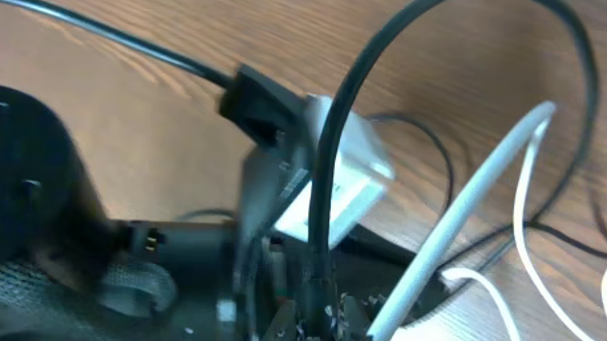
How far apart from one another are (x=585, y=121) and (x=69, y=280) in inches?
13.45

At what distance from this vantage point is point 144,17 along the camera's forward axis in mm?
558

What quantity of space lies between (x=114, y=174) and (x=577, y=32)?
520 mm

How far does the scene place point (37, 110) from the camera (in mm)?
127

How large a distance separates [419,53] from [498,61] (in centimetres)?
6.7

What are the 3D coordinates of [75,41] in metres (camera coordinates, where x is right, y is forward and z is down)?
(-0.325, 0.625, -0.183)

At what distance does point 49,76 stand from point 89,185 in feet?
2.013

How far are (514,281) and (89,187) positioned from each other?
0.309m

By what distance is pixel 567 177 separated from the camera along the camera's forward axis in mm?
315

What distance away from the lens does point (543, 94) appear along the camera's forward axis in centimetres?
32.8

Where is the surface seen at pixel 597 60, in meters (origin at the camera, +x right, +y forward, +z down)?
(0.218, 0.313, -0.082)

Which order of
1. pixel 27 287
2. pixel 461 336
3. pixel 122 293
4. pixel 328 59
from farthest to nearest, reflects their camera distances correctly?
1. pixel 328 59
2. pixel 461 336
3. pixel 122 293
4. pixel 27 287

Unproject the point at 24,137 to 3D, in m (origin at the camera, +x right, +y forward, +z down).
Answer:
(-0.078, 0.123, -0.009)

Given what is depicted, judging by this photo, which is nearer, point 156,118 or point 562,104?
point 562,104

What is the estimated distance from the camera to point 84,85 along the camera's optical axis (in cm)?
60.6

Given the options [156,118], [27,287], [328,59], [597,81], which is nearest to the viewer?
[27,287]

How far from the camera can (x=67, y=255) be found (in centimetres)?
12.5

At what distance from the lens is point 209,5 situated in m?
0.505

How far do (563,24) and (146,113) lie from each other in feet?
1.476

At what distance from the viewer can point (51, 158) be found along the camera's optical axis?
0.121 metres

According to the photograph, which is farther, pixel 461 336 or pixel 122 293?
pixel 461 336

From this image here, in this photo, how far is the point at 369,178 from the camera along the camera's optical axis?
13.6 centimetres
